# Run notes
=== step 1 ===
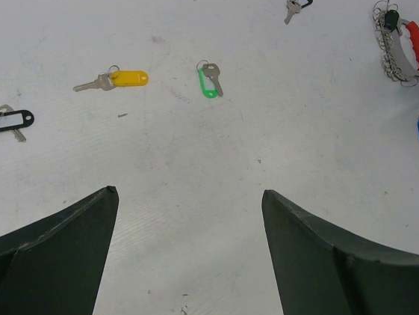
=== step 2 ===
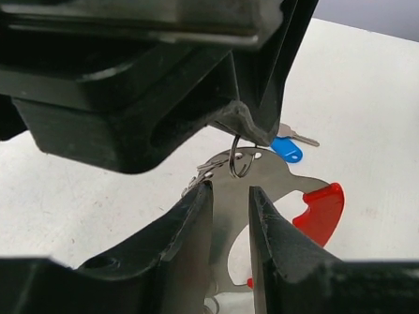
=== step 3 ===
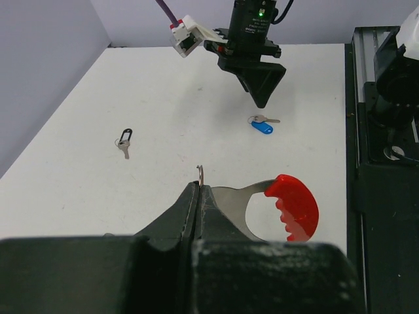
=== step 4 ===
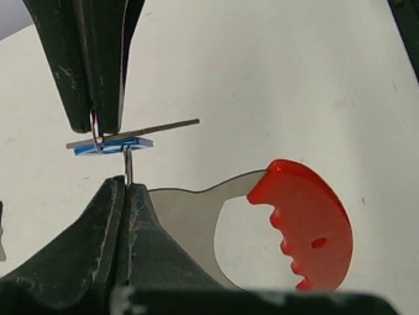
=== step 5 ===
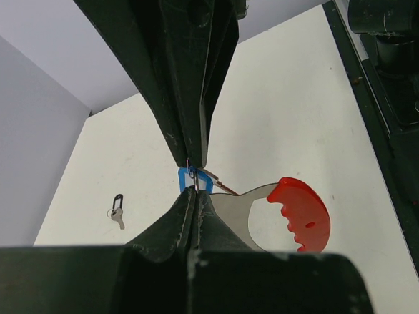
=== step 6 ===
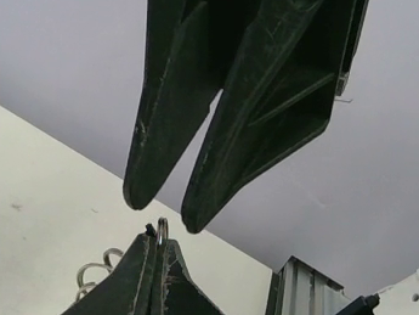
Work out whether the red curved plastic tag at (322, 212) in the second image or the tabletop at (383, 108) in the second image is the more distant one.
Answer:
the tabletop
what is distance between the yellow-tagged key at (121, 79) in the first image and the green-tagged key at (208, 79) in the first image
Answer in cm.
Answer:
11.9 cm
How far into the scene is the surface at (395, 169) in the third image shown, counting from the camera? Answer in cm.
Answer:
41.0 cm
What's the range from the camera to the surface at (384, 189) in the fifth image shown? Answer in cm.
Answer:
31.3 cm
